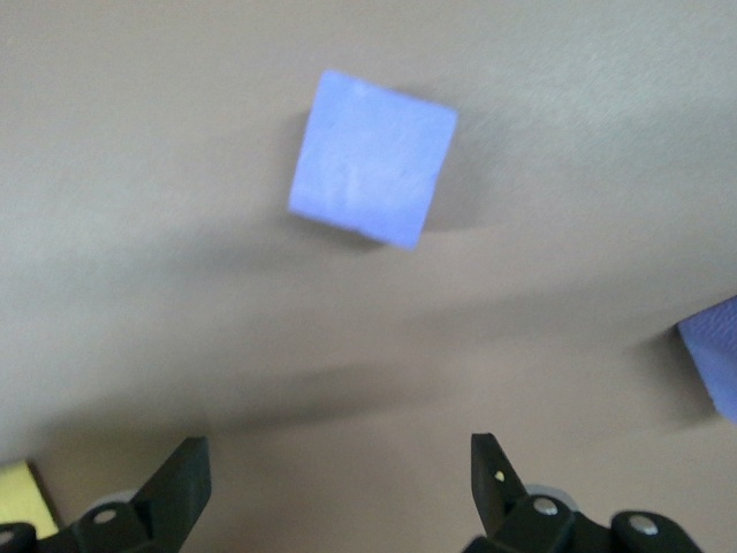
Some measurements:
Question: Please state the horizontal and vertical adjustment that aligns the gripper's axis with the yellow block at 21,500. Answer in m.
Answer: 0.231 m left, 0.111 m down

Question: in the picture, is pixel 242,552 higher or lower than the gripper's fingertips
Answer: lower

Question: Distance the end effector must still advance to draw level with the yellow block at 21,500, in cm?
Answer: 13.5 cm

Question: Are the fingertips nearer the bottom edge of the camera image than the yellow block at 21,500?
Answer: no

